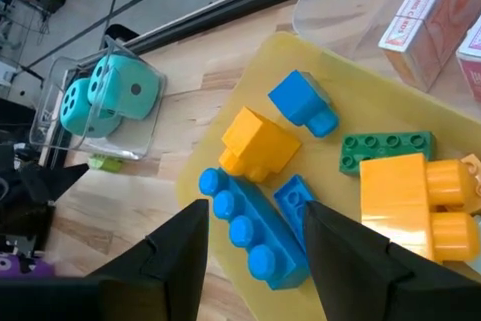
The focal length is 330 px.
**How should I move, left or right, to get my gripper in line with the small green brick at <364, 146>?**
right

**What is the depth gap between the gripper fingertips and the small green brick at <364, 146>, along the approach direction only, in cm? Number only.**
14.6

